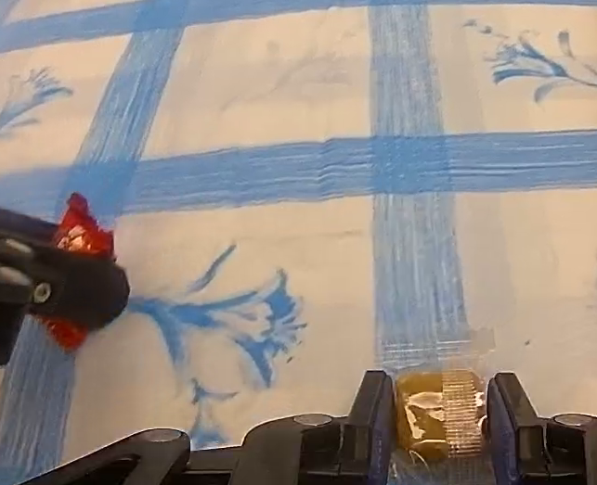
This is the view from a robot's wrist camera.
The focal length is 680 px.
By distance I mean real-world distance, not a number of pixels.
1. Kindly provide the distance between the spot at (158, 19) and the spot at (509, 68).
6.5 inches.
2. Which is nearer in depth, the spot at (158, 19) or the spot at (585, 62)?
The spot at (585, 62).
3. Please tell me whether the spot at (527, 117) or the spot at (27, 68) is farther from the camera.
The spot at (27, 68).
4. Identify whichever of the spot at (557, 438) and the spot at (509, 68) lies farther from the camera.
The spot at (509, 68).
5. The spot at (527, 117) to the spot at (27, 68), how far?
9.0 inches.
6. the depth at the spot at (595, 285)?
7.3 inches.
